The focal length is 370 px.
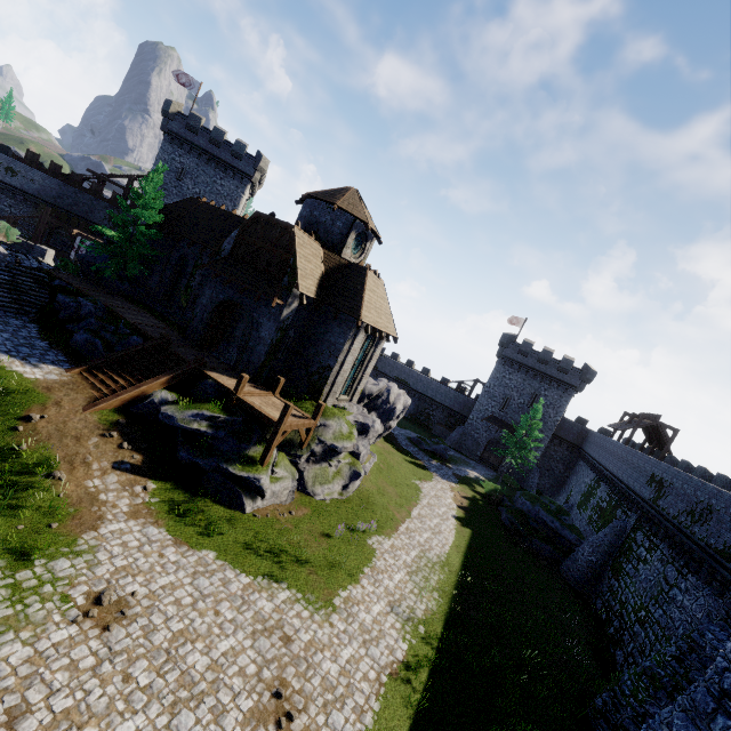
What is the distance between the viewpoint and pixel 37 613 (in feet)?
29.4

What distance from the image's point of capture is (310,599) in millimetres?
13250

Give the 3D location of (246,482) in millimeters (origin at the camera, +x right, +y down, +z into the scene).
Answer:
(-5373, 5270, 16453)

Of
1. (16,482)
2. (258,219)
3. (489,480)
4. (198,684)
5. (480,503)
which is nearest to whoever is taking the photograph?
(198,684)

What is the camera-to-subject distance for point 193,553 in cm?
1283

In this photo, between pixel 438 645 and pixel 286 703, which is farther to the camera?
pixel 438 645

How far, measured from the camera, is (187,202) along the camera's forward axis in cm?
2986

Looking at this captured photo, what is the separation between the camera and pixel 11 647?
8141 mm

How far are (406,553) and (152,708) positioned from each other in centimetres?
1311

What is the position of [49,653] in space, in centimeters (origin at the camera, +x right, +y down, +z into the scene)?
(-720, 657, 833)

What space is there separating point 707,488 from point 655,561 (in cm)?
511

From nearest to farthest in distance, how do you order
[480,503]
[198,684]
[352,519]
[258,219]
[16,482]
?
[198,684]
[16,482]
[352,519]
[258,219]
[480,503]

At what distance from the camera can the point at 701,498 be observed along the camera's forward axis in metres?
17.5

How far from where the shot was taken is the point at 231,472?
52.5 ft

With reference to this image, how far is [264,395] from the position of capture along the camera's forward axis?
19.9m

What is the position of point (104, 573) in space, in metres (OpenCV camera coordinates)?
(-7.62, 6.09, 10.67)

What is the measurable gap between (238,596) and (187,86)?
5131cm

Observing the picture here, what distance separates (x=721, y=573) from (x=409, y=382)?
1719 inches

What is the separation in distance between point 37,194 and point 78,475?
141ft

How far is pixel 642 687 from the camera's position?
1327 cm

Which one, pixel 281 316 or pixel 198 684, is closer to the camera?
pixel 198 684

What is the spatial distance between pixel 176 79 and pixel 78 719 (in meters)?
53.4

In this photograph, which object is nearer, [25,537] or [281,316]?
[25,537]
